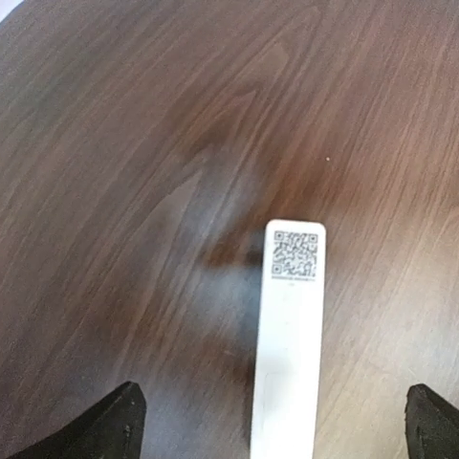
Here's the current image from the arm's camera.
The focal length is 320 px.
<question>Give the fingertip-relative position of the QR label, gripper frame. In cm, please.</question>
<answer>right 1.2, then up 0.6, then forward 10.2</answer>
